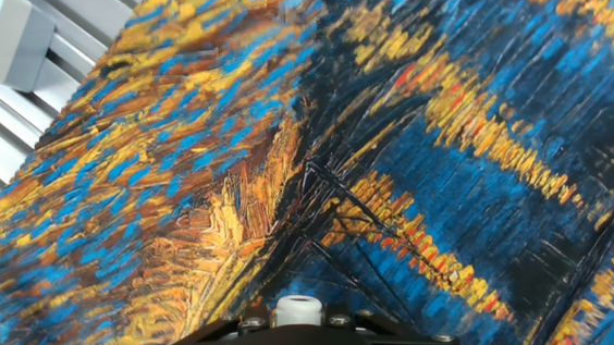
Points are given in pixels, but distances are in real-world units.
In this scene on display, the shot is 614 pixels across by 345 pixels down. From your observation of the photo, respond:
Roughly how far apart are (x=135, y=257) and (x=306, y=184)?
164 mm

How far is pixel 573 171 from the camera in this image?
0.423 metres

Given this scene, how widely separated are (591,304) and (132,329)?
39.2 cm

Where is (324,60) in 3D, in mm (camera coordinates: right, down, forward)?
(16, -101, 438)

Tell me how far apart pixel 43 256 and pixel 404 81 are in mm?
356

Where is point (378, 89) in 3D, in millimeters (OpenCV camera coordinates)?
(63, -74, 434)

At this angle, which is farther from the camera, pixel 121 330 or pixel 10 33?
pixel 121 330

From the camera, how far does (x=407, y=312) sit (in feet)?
1.384

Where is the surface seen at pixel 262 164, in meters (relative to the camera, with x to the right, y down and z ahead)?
(-0.039, -0.008, 0.435)

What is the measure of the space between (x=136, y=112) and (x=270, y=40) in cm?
13.6

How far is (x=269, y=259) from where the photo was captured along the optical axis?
42.9 centimetres

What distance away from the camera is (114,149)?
0.441m

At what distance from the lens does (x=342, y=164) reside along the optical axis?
43.2 centimetres

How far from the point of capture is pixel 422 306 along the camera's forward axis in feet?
1.383

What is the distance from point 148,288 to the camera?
16.97 inches

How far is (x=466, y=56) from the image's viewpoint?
1.422 feet

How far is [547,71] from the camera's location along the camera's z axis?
42.9cm

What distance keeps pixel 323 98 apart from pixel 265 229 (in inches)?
4.96

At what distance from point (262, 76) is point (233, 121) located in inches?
1.87

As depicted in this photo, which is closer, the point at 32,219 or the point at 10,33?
the point at 10,33
